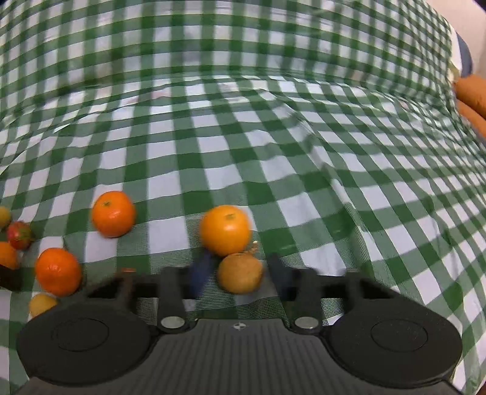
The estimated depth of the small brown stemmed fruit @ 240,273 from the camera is 5 inches.
